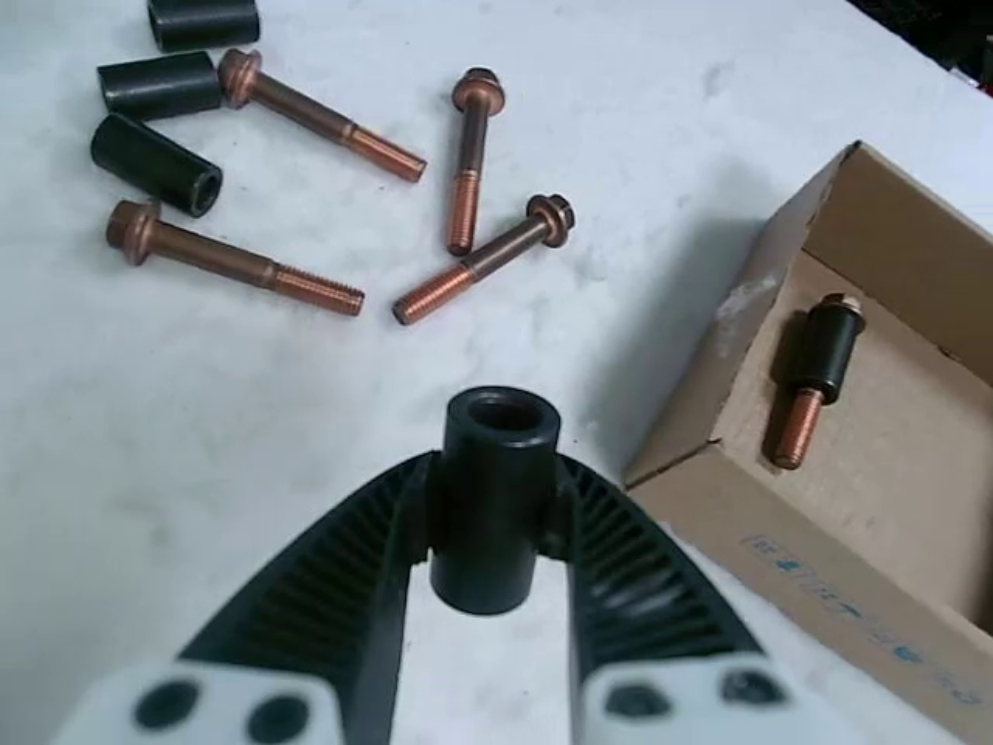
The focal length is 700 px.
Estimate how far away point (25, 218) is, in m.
0.203
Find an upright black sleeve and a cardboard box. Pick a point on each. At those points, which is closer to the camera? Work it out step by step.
Upright black sleeve: at (497, 464), depth ~ 11.4 cm
Cardboard box: at (731, 332), depth ~ 21.6 cm
Comparison: 11.4 < 21.6
Closer to the camera: upright black sleeve
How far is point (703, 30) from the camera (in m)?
0.342
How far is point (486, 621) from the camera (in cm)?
19.5
